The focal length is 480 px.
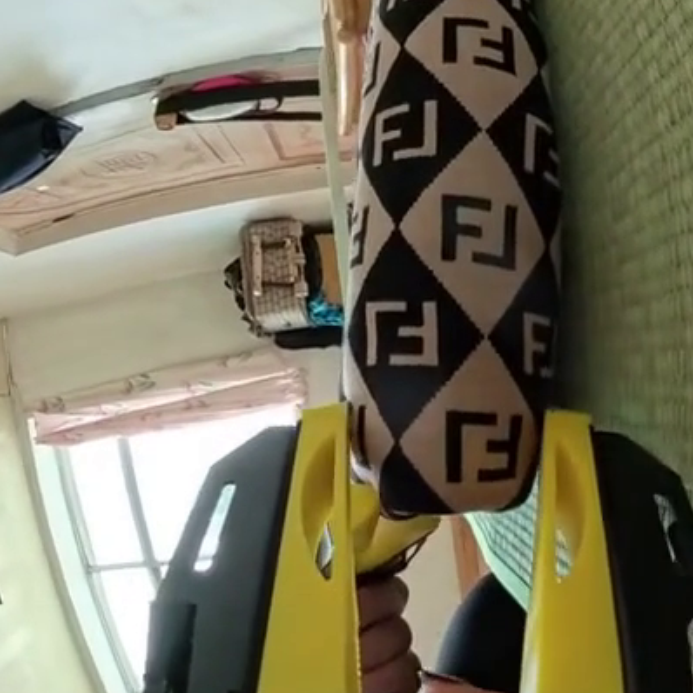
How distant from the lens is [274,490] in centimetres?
9.1

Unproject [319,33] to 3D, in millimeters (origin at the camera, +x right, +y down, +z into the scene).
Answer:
(-104, -859, 1222)

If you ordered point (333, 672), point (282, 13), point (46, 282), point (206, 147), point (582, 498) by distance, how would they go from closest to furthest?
point (333, 672)
point (582, 498)
point (282, 13)
point (206, 147)
point (46, 282)

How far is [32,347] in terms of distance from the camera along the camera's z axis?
3.454 m

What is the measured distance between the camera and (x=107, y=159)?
177.2 centimetres

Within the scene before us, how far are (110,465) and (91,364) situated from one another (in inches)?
32.92

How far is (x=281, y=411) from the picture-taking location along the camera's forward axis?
332.1 centimetres

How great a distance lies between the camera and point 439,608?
3136mm

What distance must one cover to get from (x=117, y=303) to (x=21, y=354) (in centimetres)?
96.8

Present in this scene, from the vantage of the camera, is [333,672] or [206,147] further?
[206,147]

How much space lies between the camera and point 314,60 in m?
1.293

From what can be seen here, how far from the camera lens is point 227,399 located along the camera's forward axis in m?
3.328

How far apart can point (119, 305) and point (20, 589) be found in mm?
2252

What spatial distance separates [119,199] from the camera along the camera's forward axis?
88.73 inches

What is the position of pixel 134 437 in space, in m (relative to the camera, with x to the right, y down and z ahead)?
(-1.653, 0.648, 3.585)

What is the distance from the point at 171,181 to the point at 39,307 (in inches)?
77.73

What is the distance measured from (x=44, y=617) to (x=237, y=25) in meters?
4.097

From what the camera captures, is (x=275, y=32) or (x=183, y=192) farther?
(x=183, y=192)

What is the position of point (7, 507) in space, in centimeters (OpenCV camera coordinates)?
(-265.3, 108.6, 316.4)

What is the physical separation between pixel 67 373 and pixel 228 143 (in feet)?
7.970

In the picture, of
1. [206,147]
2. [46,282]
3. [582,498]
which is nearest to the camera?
[582,498]

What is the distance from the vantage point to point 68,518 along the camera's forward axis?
3.683 metres

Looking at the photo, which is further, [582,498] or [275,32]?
[275,32]
